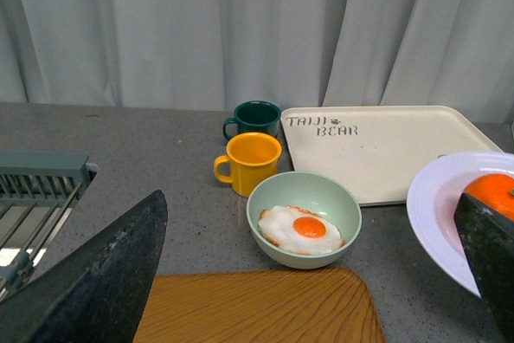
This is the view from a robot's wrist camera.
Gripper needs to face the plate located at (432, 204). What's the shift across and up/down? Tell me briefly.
Go 16.2 cm right and 18.4 cm down.
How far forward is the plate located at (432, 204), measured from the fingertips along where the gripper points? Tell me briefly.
21.3 cm along the approach axis.
